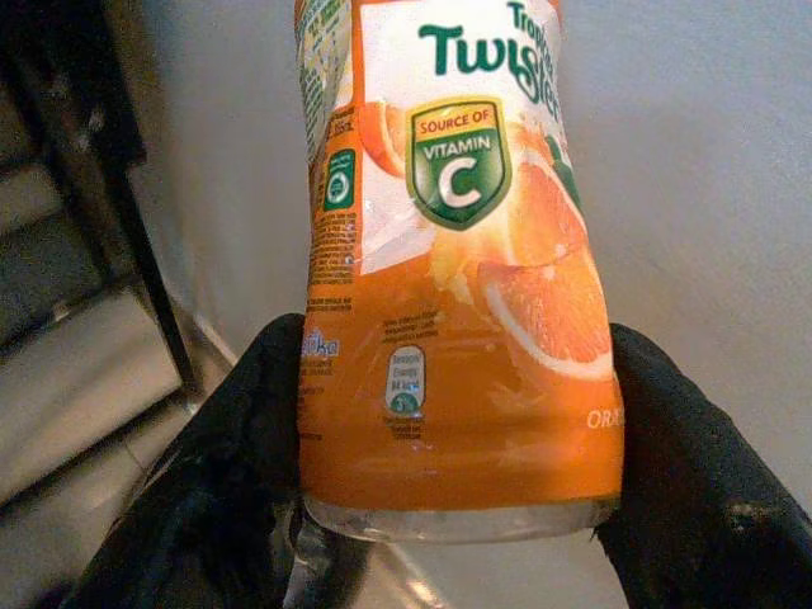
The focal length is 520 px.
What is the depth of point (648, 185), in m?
0.208
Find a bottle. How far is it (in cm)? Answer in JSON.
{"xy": [461, 405], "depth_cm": 6.7}
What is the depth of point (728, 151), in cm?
18.3
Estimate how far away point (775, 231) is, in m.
0.186
